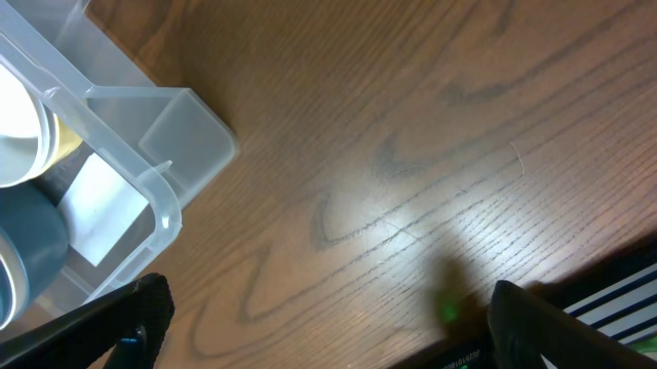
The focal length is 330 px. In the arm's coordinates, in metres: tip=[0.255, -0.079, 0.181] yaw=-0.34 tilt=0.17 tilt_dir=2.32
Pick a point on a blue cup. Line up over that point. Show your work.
Blue cup: at (33, 226)
Where the gripper would land: (361, 145)
Error right in the picture: about -0.289 m
Error up in the picture: about -0.076 m
Picture right, in the arm's axes = (cos(yaw), sin(yaw)) = (cos(-0.34), sin(-0.34)) = (0.943, -0.333)
Picture up, in the arm's axes = (-sin(yaw), cos(yaw)) = (0.333, 0.943)
Move = error right * picture right + error up * picture up = -0.289 * (0.943, -0.333) + (-0.076) * (0.333, 0.943) = (-0.298, 0.025) m
Target = tip + move = (0.255, -0.079) + (-0.298, 0.025) = (-0.043, -0.054) m
Distance to move = sqrt((-0.298)^2 + 0.025^2) = 0.299 m
Lined up already (within 0.02 m)? 0.299 >= 0.02, so no
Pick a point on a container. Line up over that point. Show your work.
Container: at (147, 124)
Where the gripper would land: (361, 145)
Error right in the picture: about -0.191 m
Error up in the picture: about 0.011 m
Picture right, in the arm's axes = (cos(yaw), sin(yaw)) = (cos(-0.34), sin(-0.34)) = (0.943, -0.333)
Picture up, in the arm's axes = (-sin(yaw), cos(yaw)) = (0.333, 0.943)
Move = error right * picture right + error up * picture up = -0.191 * (0.943, -0.333) + 0.011 * (0.333, 0.943) = (-0.176, 0.074) m
Target = tip + move = (0.255, -0.079) + (-0.176, 0.074) = (0.079, -0.005) m
Distance to move = sqrt((-0.176)^2 + 0.074^2) = 0.191 m
Lined up already (within 0.02 m)? 0.191 >= 0.02, so no
